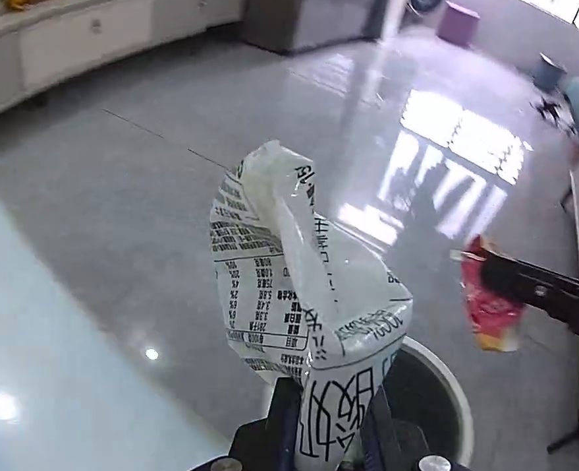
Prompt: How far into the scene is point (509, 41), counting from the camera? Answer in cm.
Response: 301 centimeters or so.

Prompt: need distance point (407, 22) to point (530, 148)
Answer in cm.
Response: I get 177 centimeters.

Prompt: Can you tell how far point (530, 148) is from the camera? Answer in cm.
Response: Around 176 centimeters.

